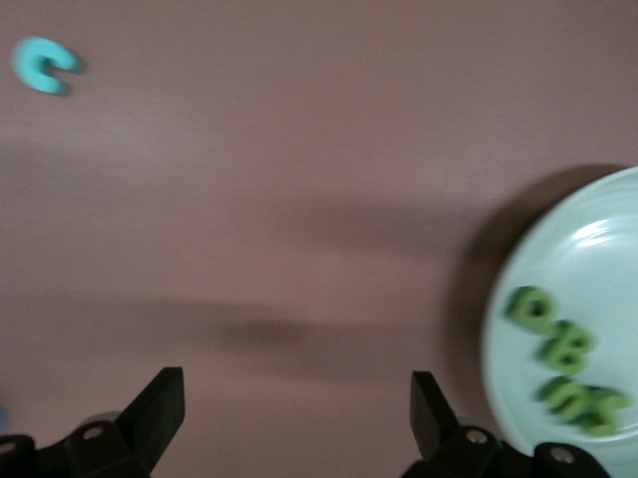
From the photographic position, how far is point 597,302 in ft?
0.793

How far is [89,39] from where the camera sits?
0.196m

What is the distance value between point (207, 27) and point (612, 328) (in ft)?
0.988

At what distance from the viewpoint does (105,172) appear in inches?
8.12

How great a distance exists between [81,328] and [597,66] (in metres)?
0.332

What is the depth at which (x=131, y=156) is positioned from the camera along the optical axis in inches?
8.12

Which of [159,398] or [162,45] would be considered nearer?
[159,398]

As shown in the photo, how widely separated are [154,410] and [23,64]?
18.2 centimetres

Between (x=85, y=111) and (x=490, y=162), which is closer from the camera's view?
(x=85, y=111)

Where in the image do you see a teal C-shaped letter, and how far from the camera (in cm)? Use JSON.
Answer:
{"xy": [42, 66], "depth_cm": 19.3}

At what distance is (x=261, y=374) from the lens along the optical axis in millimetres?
232

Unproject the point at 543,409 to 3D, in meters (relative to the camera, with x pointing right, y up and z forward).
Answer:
(0.143, -0.108, 0.247)

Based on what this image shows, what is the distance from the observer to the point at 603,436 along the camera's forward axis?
0.807 ft

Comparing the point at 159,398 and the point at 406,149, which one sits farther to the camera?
the point at 406,149

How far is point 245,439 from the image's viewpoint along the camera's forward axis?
0.778ft

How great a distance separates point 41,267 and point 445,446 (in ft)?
0.722

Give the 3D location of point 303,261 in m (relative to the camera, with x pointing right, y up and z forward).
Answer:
(-0.011, -0.010, 0.224)

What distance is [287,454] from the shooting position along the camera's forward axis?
0.241 meters
